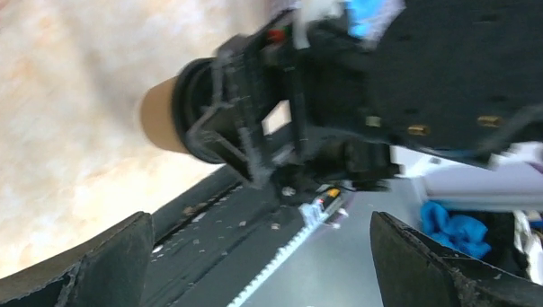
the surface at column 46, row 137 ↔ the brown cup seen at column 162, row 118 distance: 117 millimetres.
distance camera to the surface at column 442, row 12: 135 millimetres.
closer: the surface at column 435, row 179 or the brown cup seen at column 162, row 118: The brown cup seen at column 162, row 118.
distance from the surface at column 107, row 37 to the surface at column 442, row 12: 351 millimetres.
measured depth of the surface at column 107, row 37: 395 millimetres.
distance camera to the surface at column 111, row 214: 382 millimetres.
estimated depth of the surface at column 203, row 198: 464 millimetres.
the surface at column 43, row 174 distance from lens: 342 millimetres.
